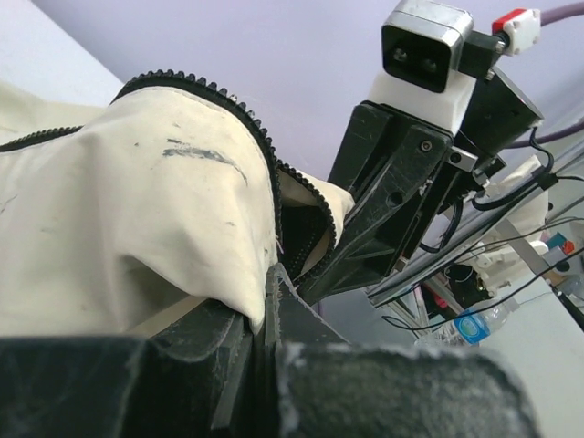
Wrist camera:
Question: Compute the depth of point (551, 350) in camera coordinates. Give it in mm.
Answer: 2481

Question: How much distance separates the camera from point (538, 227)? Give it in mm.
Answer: 779

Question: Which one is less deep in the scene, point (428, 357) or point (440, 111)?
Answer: point (428, 357)

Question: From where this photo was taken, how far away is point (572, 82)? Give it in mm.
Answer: 730

